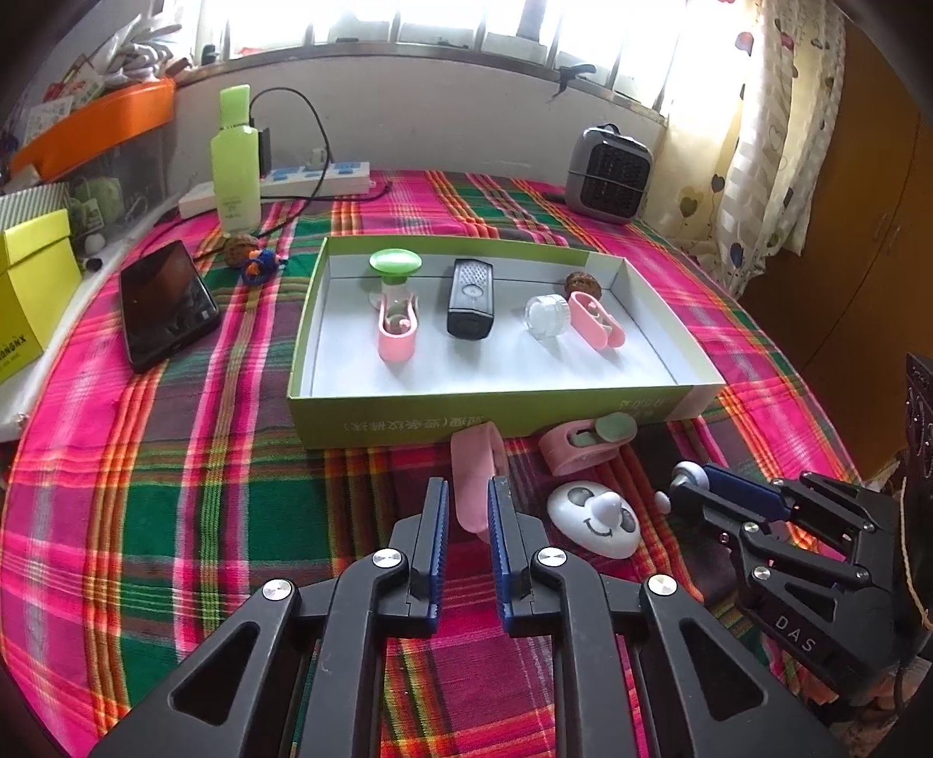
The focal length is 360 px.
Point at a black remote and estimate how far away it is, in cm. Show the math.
Position in the image: (471, 288)
Edge pixels: (450, 296), (493, 302)
Apparent size = √((493 − 450)² + (302 − 296)²) = 43 px
Physical size ≈ 2.6 cm
Distance = focal length × physical size / apparent size = 360 × 2.6 / 43 = 21.8 cm
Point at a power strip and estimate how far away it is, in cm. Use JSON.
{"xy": [344, 177], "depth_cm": 35.0}
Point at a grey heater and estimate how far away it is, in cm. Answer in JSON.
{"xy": [610, 167], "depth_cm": 38.2}
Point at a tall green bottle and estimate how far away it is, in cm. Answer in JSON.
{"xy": [234, 148], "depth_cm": 21.4}
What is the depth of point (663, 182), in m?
0.60
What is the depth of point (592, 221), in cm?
43.8
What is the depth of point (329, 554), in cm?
12.7
